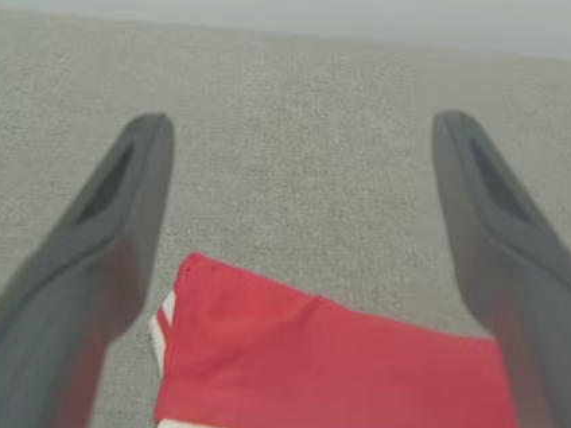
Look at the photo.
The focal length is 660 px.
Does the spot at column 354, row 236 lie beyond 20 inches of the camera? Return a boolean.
False

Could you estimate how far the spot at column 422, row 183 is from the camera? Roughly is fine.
It's roughly 34 centimetres from the lens.

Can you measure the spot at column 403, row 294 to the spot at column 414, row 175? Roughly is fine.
About 8 centimetres, straight-line.

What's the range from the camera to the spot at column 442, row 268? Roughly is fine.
30 centimetres.

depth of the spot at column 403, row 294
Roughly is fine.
The camera is 29 centimetres from the spot at column 403, row 294.

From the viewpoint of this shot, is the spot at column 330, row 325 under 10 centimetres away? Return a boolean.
False

